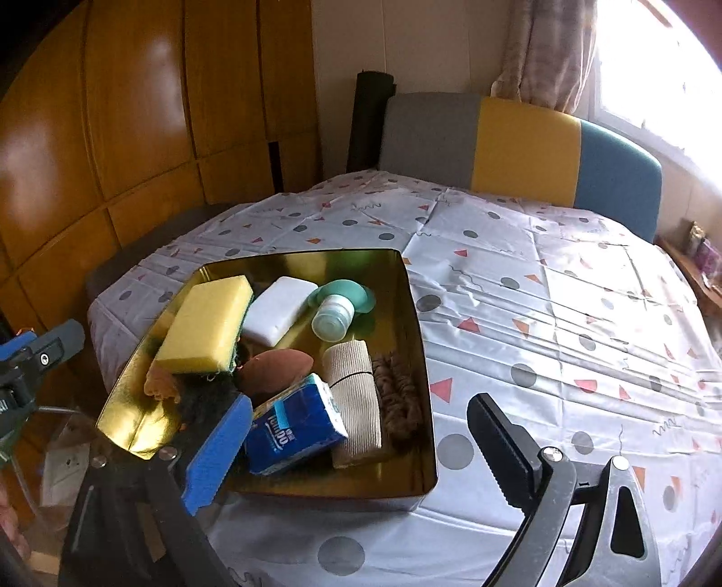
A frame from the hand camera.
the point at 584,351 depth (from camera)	259 mm
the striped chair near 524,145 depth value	675 mm
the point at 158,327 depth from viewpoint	253 mm
